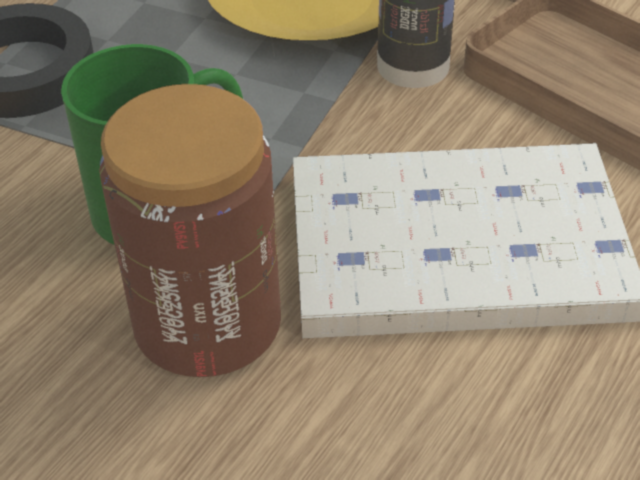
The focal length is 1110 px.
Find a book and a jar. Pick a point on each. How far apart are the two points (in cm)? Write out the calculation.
Book: pixel (461, 241), depth: about 68.7 cm
Jar: pixel (194, 227), depth: about 54.7 cm
Difference across the image: about 15.0 cm
Depth difference = 68.7 - 54.7 = 14.0 cm
Straight-line distance = sqrt(difference across the image^2 + depth difference^2) = sqrt(15.0^2 + 14.0^2) = 20.5 cm
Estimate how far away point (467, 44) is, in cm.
81.8
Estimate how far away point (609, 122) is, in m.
0.755
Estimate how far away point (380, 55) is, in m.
0.826
